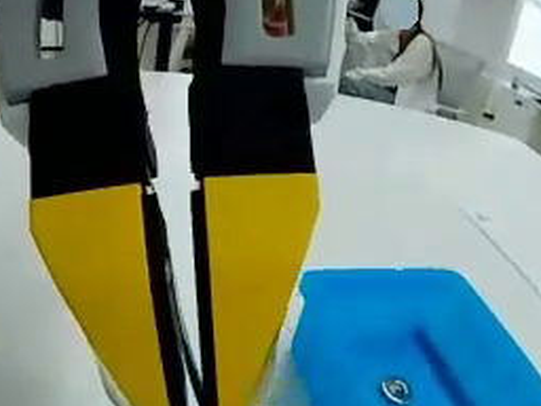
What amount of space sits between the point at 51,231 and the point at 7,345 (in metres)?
0.187

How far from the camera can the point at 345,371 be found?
7.58 inches

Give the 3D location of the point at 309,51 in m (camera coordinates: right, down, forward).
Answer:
(0.008, -0.031, 0.087)

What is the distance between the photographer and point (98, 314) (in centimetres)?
7.1

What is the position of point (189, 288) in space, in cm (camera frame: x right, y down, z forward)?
(-5.4, 5.6, 28.7)

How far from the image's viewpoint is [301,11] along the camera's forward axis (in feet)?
0.292

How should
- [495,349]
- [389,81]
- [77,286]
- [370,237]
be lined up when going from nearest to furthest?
[77,286]
[495,349]
[370,237]
[389,81]

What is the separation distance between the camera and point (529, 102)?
2.752 metres

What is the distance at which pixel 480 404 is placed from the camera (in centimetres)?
23.3

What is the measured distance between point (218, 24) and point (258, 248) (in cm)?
4.7

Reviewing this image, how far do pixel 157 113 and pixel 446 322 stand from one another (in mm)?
459

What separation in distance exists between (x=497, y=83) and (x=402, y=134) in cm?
299.5

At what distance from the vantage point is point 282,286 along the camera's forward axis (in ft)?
0.253

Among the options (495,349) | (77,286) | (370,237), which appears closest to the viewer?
(77,286)

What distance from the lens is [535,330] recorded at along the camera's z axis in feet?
1.097

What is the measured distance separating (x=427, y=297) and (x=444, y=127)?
731 millimetres

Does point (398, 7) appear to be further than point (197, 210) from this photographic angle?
Yes

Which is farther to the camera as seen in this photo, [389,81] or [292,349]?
[389,81]

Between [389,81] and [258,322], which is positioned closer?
[258,322]

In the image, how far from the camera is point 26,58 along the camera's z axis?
7.8cm

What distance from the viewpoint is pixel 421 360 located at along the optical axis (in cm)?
27.0

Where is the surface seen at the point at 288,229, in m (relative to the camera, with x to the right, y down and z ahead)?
(0.003, 0.005, 0.078)

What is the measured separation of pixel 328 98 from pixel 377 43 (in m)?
2.373
